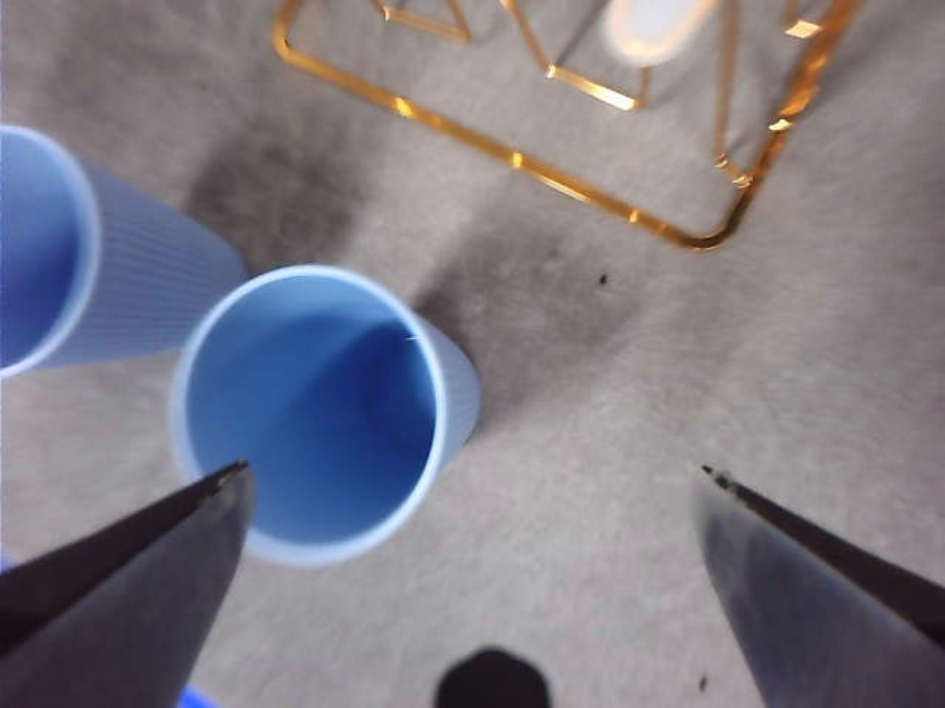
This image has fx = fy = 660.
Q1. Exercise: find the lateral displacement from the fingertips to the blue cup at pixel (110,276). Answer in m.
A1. Left by 0.122 m

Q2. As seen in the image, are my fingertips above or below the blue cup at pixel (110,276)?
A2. Below

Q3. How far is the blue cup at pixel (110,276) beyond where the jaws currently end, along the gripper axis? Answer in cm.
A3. 9.8 cm

